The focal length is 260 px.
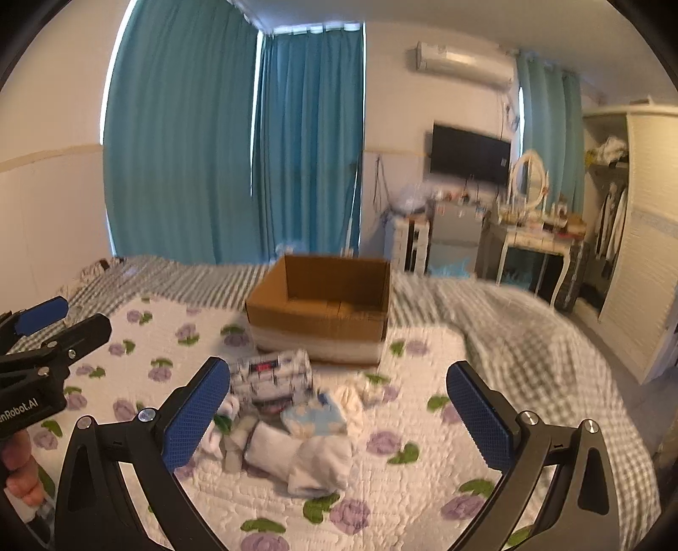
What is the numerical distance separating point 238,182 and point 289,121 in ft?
2.35

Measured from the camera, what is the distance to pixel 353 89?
5.750 feet

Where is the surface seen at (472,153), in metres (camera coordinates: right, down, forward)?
(1.086, -1.059, 1.705)

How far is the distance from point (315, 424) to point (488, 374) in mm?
280

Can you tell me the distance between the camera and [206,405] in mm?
82

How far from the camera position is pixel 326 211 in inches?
86.09

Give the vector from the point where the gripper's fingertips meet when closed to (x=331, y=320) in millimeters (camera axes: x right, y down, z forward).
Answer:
(-10, 12, 230)

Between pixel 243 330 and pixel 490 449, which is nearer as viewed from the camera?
pixel 490 449

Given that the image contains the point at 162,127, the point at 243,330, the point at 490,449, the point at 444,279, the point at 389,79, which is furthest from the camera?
the point at 389,79

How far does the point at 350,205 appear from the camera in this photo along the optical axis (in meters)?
2.16

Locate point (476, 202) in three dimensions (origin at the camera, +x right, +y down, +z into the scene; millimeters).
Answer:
(1085, -648, 1772)

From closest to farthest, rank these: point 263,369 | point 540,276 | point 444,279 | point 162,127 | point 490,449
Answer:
1. point 490,449
2. point 263,369
3. point 444,279
4. point 162,127
5. point 540,276

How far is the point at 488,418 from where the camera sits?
67mm

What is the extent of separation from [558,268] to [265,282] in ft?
7.83

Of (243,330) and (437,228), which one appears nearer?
(243,330)

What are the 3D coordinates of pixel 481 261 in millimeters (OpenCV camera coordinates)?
(1203, -200, 1954)

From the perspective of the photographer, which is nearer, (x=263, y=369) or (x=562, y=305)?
(x=263, y=369)

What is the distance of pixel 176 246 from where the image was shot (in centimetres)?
121.8

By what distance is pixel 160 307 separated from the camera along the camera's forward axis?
51.9cm

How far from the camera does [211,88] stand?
3.805ft

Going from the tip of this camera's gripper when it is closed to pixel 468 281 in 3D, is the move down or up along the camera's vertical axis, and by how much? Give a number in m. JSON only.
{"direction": "up", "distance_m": 0.048}

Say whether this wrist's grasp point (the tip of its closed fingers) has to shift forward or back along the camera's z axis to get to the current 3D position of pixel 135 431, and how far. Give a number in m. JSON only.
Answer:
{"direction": "back", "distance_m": 0.078}

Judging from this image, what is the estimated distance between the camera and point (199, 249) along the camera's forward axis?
142.7 centimetres

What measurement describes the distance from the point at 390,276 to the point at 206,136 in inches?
59.56

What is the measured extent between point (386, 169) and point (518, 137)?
4.222 ft

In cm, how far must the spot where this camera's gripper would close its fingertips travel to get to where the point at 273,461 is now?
20.0

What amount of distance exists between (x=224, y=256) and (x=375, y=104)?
5.479 ft
